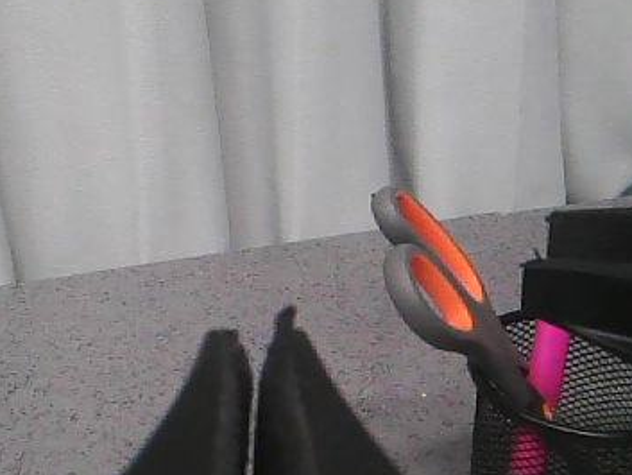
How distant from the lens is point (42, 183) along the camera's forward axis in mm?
626

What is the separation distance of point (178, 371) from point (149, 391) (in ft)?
0.08

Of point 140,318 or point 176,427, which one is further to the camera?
point 140,318

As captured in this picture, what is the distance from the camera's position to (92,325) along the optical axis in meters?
0.58

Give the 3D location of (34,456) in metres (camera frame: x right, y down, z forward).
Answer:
(-0.148, 0.114, 0.474)

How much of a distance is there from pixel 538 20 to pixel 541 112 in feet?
0.25

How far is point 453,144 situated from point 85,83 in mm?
288

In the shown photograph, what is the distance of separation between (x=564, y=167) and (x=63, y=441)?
0.49 m

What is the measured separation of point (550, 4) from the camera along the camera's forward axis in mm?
668

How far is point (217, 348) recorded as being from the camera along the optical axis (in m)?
0.10

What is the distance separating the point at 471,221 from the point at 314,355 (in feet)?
2.05

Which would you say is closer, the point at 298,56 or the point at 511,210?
the point at 298,56

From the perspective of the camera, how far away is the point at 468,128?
2.263ft

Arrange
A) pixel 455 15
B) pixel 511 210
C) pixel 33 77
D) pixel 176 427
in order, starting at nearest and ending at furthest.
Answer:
1. pixel 176 427
2. pixel 33 77
3. pixel 455 15
4. pixel 511 210

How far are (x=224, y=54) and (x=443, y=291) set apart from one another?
1.054 ft

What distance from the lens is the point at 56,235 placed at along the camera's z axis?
0.65 meters

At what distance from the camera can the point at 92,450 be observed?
47.9 centimetres

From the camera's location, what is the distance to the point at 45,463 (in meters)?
0.47

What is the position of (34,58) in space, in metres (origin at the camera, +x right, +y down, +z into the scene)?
(-0.192, -0.122, 0.584)

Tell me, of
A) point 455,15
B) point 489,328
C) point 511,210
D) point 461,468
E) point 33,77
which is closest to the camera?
point 489,328

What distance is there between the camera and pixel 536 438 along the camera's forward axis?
360 millimetres

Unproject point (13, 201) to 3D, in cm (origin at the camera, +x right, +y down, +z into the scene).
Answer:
(-21.8, -2.5, 62.4)

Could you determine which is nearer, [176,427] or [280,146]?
[176,427]
